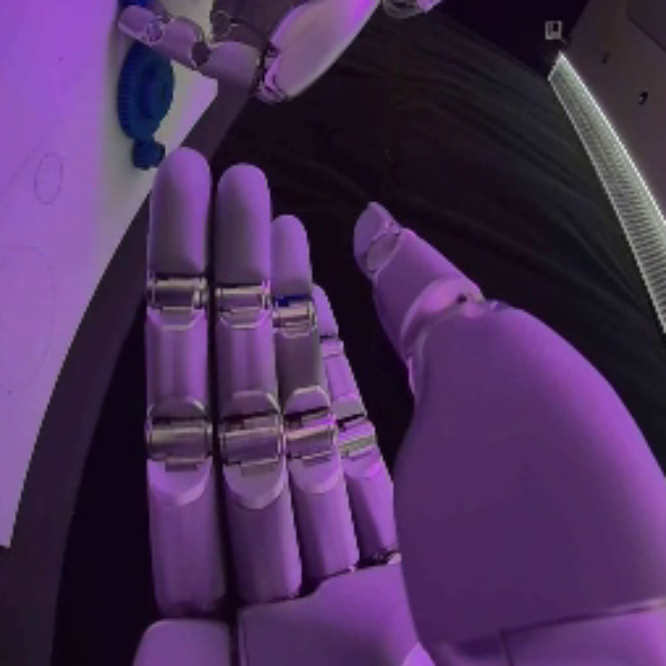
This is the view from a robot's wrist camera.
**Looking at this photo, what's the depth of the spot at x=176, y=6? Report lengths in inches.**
8.8 inches

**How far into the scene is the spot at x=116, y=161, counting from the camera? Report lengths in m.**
0.221 meters

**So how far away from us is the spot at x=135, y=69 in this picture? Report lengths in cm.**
19.5 centimeters

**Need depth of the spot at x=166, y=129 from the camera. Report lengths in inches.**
10.9 inches

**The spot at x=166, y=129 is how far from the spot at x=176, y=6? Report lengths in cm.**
8.2 centimeters

